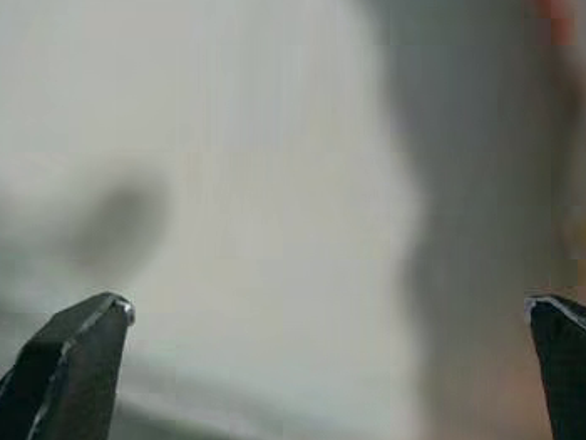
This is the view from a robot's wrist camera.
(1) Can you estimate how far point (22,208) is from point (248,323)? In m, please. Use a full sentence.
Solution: A straight line from point (248,323) to point (22,208) would be 0.105 meters long.
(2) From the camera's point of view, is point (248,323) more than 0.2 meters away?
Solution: yes
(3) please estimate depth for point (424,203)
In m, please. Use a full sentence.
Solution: In this image, the depth of point (424,203) is roughly 0.264 meters.
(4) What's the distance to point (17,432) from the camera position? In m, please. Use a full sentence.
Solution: Seen from the camera, point (17,432) lies at a depth of 0.073 meters.
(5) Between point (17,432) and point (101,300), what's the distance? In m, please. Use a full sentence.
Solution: The segment joining point (17,432) and point (101,300) has a length of 0.037 meters.
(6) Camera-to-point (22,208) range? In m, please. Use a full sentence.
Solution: The depth at point (22,208) is 0.273 meters.
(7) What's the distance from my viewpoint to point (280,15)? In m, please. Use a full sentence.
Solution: Point (280,15) sits 0.284 meters from the camera.
